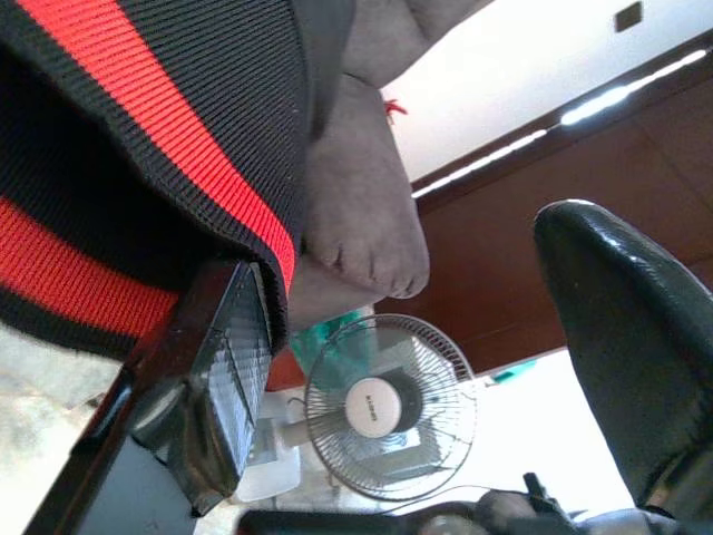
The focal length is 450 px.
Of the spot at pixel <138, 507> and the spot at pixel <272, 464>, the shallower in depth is the spot at pixel <138, 507>.
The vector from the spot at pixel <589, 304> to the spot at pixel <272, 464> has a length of 1056 mm.
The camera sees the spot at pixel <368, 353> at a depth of 943 mm.
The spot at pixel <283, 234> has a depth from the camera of 96 mm.
